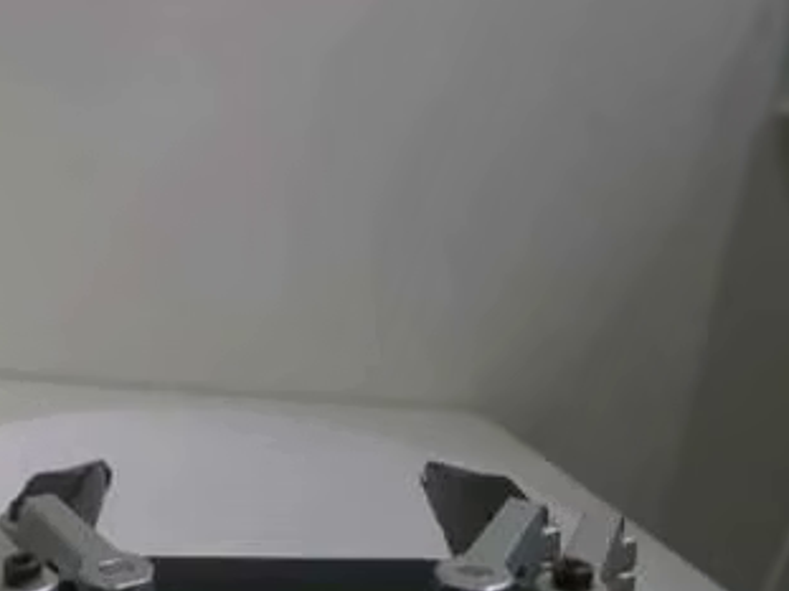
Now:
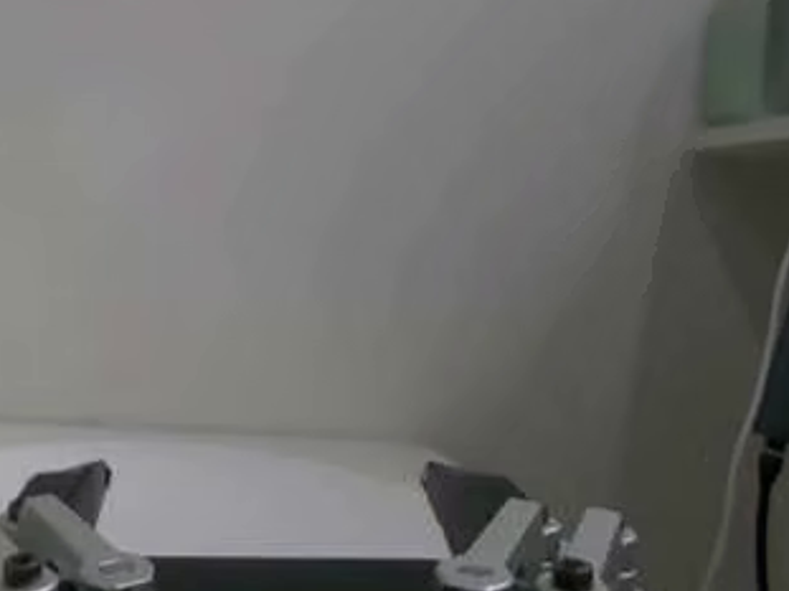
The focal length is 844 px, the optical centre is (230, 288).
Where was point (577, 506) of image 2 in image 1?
[640, 483]
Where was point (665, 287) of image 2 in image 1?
[744, 261]
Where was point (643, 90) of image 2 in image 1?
[729, 51]
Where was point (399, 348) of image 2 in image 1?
[460, 319]
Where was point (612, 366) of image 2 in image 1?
[683, 341]
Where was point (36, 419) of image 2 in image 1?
[92, 383]
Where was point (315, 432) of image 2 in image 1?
[372, 402]
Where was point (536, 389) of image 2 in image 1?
[602, 363]
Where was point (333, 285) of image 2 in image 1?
[394, 253]
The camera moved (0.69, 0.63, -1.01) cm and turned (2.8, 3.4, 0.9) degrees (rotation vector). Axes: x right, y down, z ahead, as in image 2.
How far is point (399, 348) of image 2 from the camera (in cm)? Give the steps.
Same point in image 1: (460, 319)
Lens distortion: small
Corrected for the turn = (460, 319) rotated by (-2.8, -3.4, -0.9) degrees = (408, 356)
Disparity in x = 408 − 399 = 9 px, too small to triangulate
Depth ≈ 71.5 cm
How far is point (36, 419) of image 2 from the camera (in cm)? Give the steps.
Same point in image 1: (92, 383)
Lens distortion: small
Corrected for the turn = (92, 383) rotated by (-2.8, -3.4, -0.9) degrees = (41, 429)
Disparity in y = 429 − 419 = 10 px
Pixels from centre = 429 − 288 = 141 px
Depth = (focal length × move down − pixels from centre × move ahead) / disparity = (844 × 0.63 − 141 × (-1.01)) / 10 = (531.72 − (-142.41)) / 10 = 674.13 / 10 = 67.4 cm
